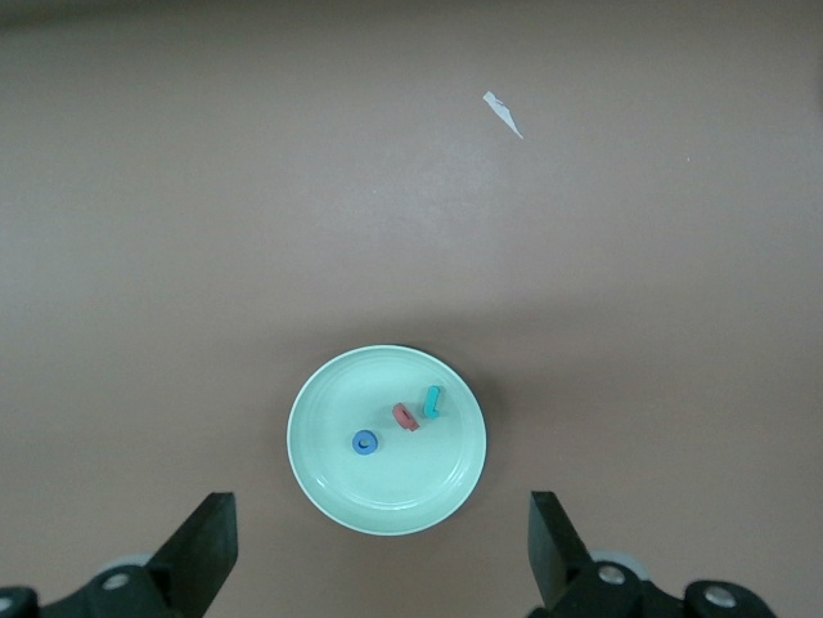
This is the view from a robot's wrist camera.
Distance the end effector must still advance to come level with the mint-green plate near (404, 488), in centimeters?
34.2cm in the pointing direction.

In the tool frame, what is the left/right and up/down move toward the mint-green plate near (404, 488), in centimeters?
Shift 0.2cm to the left and 14.9cm down.

